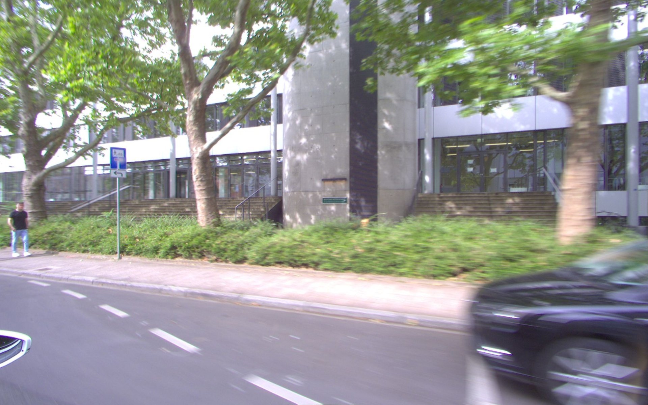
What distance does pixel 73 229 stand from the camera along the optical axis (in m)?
12.6

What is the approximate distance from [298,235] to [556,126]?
602 inches

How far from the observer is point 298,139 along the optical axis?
1674 cm

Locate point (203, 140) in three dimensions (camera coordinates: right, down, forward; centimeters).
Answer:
(-350, -189, 954)

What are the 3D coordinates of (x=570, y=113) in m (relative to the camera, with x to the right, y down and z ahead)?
(4.62, -1.72, 6.22)

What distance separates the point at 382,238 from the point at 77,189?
41916mm

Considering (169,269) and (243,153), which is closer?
(169,269)

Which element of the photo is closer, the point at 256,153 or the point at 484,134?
the point at 484,134

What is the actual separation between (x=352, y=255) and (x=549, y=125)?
15123 millimetres

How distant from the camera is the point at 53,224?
12.4 m

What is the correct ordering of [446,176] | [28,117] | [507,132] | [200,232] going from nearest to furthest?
[200,232]
[28,117]
[507,132]
[446,176]

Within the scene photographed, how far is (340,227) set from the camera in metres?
9.13

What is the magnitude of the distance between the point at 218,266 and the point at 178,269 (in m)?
0.95

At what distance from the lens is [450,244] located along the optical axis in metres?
7.12

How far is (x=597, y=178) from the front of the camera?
6.15 meters

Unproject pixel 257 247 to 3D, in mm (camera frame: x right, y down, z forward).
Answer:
(-1775, 985, 8775)

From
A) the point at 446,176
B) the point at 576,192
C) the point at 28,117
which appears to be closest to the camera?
the point at 576,192

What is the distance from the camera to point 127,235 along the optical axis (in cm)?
1049

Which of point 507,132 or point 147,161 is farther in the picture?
point 147,161

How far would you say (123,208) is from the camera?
20.9 metres

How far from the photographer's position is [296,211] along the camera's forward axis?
16.8 meters

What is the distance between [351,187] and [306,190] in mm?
2342

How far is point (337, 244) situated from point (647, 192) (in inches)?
638
